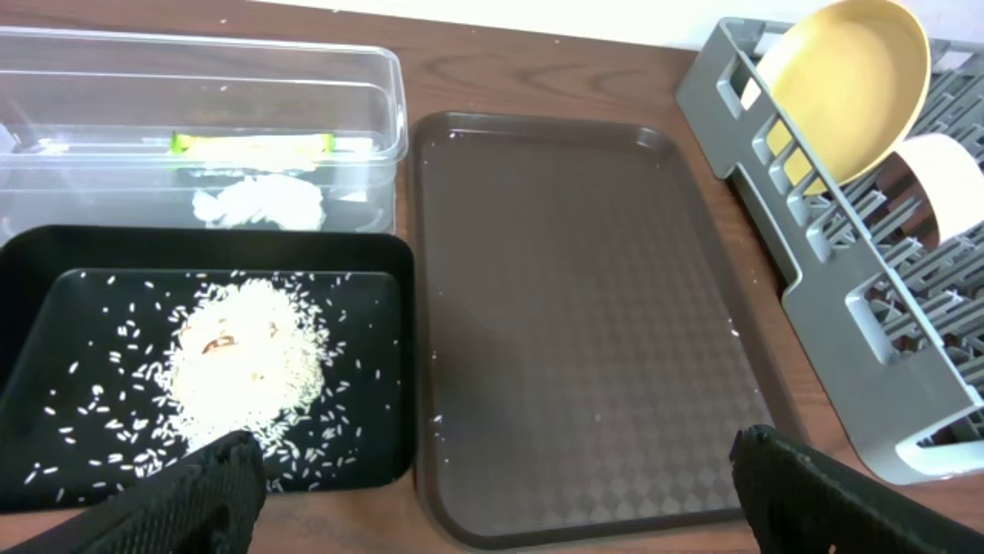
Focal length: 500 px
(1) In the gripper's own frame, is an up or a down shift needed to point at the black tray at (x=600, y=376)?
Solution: Move down.
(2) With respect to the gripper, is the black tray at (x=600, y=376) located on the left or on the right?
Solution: Right for the black tray at (x=600, y=376).
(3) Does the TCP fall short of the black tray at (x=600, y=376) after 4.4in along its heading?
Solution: yes
